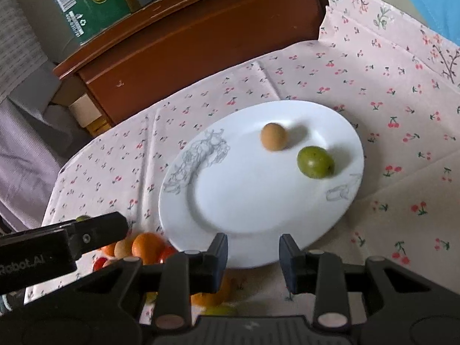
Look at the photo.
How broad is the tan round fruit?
It measures about 2.8 cm.
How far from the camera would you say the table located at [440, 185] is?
I'd say 18.3 cm.
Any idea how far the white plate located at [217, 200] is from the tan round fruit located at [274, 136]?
My estimate is 8.2 cm.
